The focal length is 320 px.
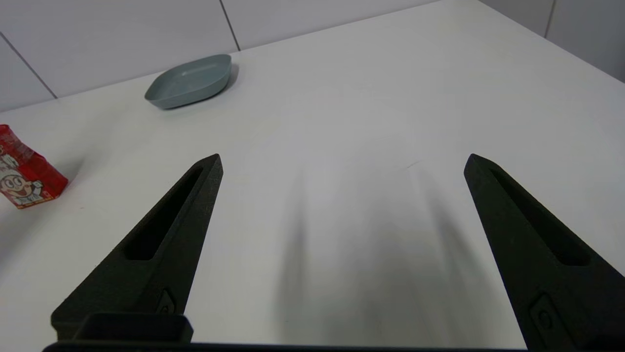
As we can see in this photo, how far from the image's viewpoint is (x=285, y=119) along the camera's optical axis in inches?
13.46

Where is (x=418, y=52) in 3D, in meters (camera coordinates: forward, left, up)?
(0.392, -0.131, 0.155)

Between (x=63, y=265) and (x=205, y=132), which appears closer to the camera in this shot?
(x=63, y=265)

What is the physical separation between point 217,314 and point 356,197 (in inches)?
4.63

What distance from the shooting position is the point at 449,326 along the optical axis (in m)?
0.148

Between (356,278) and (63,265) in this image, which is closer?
(356,278)

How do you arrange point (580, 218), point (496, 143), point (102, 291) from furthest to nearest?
point (496, 143) → point (580, 218) → point (102, 291)

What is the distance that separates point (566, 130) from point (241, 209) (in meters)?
0.248

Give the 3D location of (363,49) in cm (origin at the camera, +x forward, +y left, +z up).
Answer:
(44.5, -7.1, 17.9)

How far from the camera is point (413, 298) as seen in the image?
0.534 ft

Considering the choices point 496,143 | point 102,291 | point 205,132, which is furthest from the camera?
point 205,132

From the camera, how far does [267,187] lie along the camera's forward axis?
260 millimetres

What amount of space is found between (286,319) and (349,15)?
1.807 ft

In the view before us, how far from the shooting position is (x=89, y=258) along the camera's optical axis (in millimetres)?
248

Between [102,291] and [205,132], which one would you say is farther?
[205,132]

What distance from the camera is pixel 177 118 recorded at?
1.366 feet

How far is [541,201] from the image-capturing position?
188mm

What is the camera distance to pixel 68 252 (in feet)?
0.851

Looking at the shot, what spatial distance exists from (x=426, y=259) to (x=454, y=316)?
3.4cm

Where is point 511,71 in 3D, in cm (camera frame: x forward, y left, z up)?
(30.7, -19.4, 10.3)

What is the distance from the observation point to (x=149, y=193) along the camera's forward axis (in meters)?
0.296

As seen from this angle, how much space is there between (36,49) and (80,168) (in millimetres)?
401

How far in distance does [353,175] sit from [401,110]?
0.320ft
